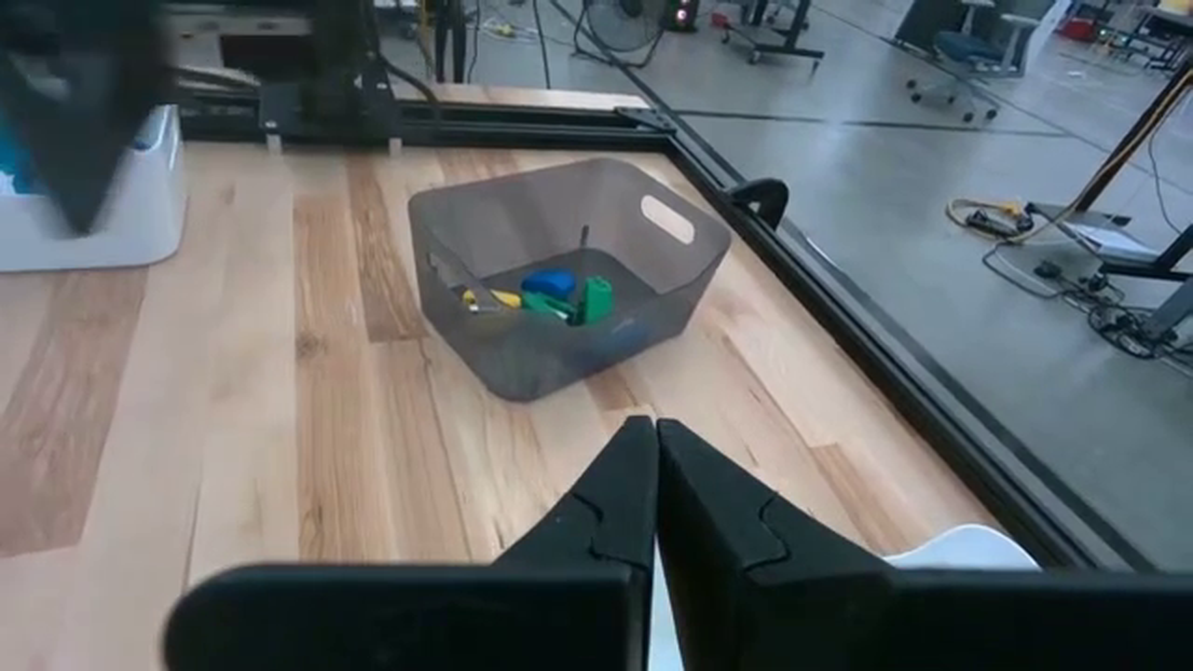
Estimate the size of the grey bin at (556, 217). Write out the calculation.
Actual size ≈ 21.6 cm
Edges: (421, 306), (725, 248)
Size in pixels = √((725 − 421)² + (306 − 248)²) = 309 px
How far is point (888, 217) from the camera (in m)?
2.939
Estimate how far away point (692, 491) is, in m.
0.075
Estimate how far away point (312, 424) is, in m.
0.340
